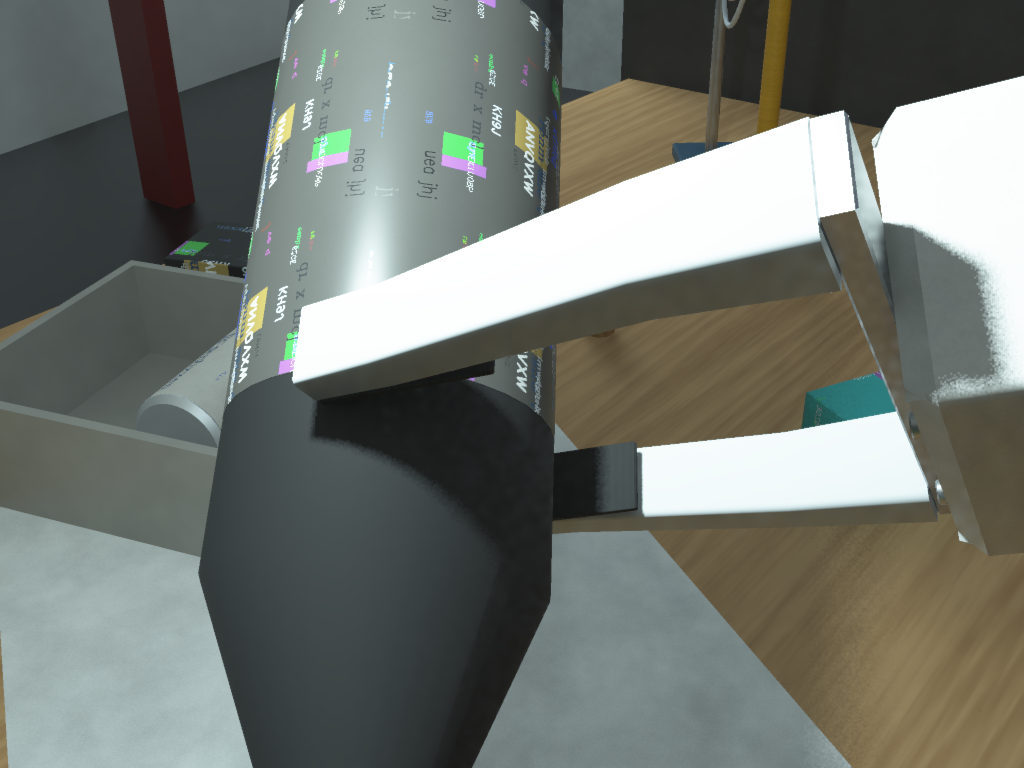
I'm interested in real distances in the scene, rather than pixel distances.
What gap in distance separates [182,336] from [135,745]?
1.234 ft

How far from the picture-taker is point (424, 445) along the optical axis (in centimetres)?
22.8

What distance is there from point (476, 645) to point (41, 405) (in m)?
0.626

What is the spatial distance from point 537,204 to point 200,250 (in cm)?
65.0

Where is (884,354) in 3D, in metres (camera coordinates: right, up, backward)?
(0.065, 0.005, -0.202)

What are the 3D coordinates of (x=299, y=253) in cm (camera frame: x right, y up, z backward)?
(-4.6, 2.8, -25.1)

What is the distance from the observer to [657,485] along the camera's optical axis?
282 mm

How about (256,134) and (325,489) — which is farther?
(256,134)

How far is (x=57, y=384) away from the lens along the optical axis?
78.2cm

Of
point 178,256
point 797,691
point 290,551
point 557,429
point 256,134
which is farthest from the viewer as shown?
point 256,134

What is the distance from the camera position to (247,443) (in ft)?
0.777

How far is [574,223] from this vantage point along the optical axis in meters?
0.193

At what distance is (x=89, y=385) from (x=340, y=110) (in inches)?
23.96

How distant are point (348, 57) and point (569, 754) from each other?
369 mm

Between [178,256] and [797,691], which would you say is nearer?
[797,691]

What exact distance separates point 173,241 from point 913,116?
2759 mm

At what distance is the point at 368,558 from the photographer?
0.218 m

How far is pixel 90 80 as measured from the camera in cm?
356.5

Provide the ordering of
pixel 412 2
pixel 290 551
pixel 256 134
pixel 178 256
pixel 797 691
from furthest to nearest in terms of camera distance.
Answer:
pixel 256 134
pixel 178 256
pixel 797 691
pixel 412 2
pixel 290 551

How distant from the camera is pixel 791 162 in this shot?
6.84 inches

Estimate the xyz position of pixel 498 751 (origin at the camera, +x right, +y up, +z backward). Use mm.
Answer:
(-6, -171, -539)

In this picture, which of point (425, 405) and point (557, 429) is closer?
point (425, 405)

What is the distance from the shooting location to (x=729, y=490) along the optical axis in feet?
0.904
